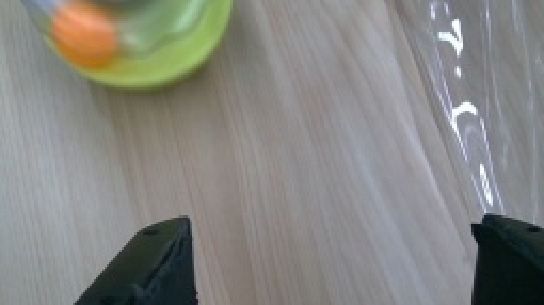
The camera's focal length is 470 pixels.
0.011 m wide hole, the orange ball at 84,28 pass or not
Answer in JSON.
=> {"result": false}
